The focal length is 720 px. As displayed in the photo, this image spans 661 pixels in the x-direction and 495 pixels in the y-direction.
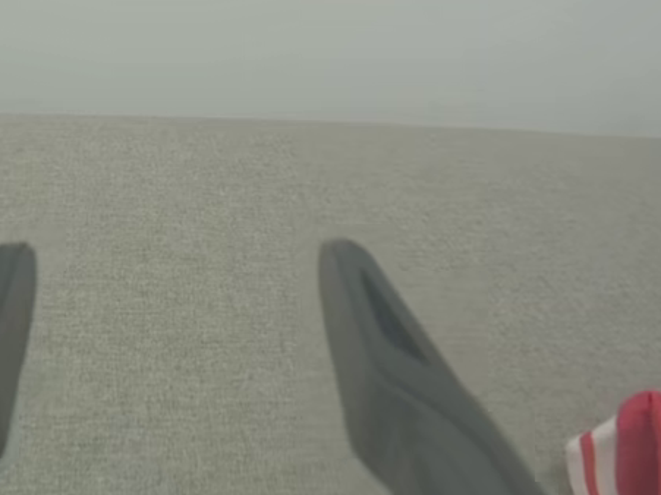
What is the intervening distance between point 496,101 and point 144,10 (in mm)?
331

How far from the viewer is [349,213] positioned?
367 millimetres

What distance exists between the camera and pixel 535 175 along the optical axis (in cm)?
43.9

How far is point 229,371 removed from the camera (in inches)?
10.30

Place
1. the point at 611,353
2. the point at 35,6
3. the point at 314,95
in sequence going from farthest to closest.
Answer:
1. the point at 314,95
2. the point at 35,6
3. the point at 611,353

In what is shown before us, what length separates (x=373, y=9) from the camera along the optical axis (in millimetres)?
611

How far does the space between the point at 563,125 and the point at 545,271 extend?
0.413 m

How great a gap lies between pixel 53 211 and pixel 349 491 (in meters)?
0.190

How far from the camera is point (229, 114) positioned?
634 mm

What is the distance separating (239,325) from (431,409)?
21.2cm

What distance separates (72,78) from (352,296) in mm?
558

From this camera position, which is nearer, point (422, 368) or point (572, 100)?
point (422, 368)

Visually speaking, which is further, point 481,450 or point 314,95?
point 314,95

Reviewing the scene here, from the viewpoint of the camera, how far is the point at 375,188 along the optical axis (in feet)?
1.295

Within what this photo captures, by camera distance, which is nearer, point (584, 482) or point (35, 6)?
point (584, 482)

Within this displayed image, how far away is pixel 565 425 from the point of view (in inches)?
10.69

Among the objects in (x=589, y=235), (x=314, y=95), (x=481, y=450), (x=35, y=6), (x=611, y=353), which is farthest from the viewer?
(x=314, y=95)

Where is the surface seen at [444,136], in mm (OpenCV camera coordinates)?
(71, -71, 468)

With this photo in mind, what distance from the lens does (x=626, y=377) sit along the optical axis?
0.980ft

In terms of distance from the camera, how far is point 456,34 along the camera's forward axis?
64.2 centimetres

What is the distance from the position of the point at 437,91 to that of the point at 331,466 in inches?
19.37

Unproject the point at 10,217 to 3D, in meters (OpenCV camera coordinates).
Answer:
(-0.147, -0.014, 0.316)

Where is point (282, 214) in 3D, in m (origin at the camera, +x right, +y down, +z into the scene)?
(-0.024, -0.017, 0.355)
